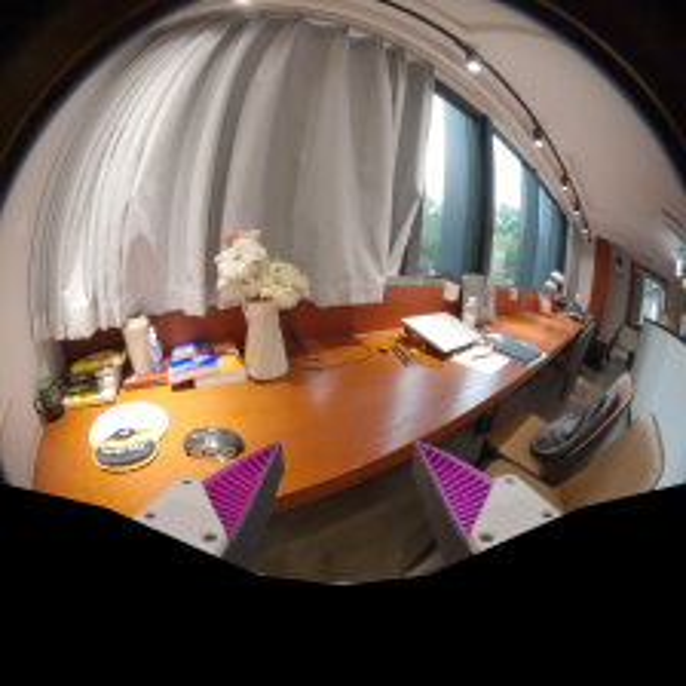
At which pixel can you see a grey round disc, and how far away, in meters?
(215, 442), 0.42 metres

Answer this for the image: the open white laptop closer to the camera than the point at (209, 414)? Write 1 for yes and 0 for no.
0

